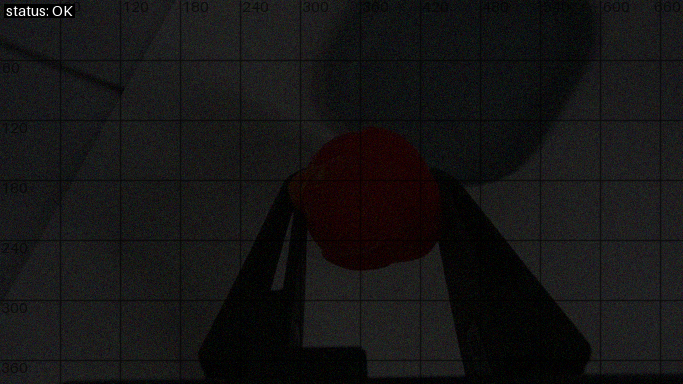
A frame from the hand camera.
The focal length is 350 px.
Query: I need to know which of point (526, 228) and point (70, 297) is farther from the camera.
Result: point (70, 297)
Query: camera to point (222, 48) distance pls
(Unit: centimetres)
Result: 25.9 cm
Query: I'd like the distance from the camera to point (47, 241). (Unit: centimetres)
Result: 28.8 cm
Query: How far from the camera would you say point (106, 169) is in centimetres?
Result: 27.8 cm
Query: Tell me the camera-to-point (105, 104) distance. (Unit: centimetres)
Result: 27.5 cm
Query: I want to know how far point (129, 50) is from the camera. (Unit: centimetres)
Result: 26.5 cm
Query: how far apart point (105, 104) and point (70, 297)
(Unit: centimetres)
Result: 16.2 cm
